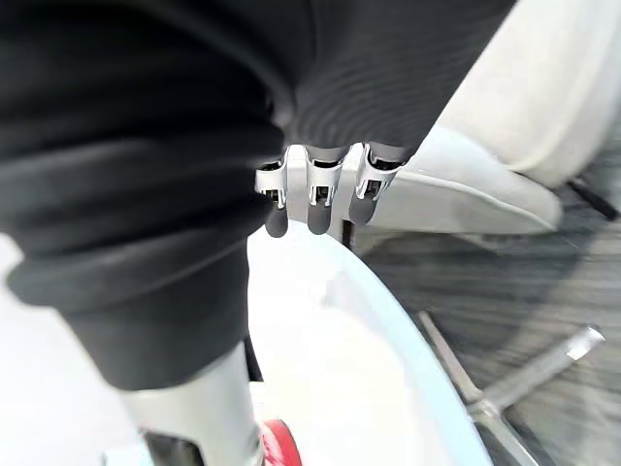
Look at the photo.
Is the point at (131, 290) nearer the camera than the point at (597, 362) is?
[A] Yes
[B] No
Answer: A
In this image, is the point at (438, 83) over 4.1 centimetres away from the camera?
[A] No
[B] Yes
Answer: B
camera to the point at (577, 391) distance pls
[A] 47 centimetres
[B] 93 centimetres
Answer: A
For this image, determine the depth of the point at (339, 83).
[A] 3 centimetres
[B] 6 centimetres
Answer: B
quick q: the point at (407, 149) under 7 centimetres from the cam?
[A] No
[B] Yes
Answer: A
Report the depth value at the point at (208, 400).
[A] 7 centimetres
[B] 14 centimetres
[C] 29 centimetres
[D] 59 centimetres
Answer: A
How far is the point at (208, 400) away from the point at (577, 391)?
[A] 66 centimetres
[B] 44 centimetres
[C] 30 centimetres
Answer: A
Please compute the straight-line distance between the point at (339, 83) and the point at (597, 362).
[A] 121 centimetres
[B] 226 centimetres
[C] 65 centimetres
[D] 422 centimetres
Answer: C
